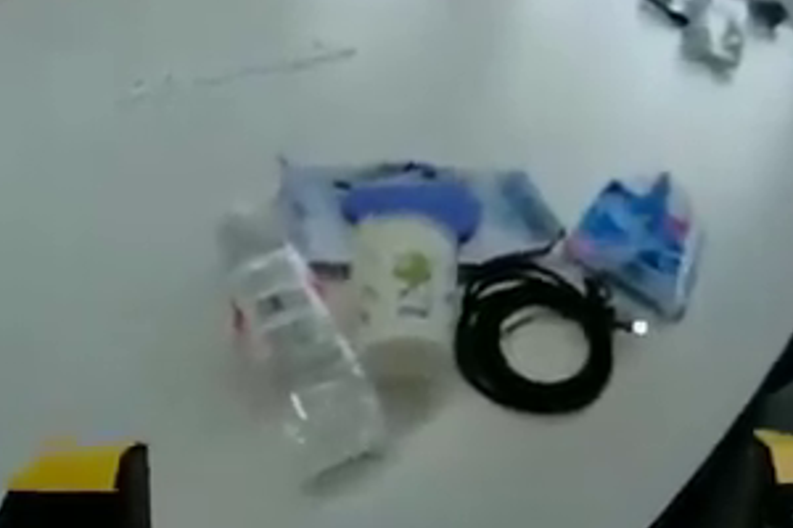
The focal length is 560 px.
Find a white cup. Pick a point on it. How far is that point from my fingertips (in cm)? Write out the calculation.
Where the fingertips would meet: at (415, 428), depth ≈ 12.4 cm
White cup: at (405, 252), depth ≈ 32.4 cm
Ahead = object depth - fingertip depth = 32.4 - 12.4 = 20.0 cm
Right of the fingertips ≈ -1.0 cm
Down from the fingertips ≈ -2.7 cm
Total distance = √(ahead² + right² + down²) = √(20.0² + (-1.0)² + (-2.7)²) = 20.2 cm
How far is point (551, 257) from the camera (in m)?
0.429
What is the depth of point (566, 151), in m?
0.566
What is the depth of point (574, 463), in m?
0.295
